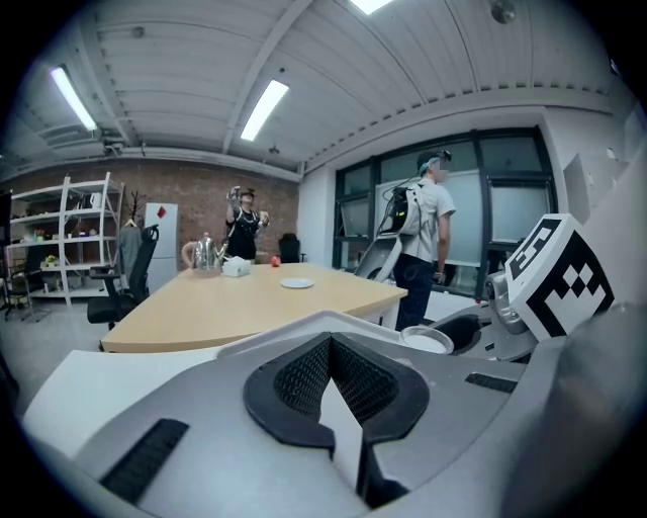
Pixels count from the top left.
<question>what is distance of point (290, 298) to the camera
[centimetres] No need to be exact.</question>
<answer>51 cm or so.</answer>
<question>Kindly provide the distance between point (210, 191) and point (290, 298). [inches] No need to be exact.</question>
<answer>I'd say 128 in.</answer>
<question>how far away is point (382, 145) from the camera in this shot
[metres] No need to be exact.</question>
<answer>About 2.05 m.</answer>
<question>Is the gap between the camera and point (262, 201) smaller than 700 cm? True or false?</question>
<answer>true</answer>
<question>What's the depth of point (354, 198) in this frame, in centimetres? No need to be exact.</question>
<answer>Close to 284 cm.</answer>
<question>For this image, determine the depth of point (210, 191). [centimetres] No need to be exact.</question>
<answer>Its depth is about 245 cm.</answer>
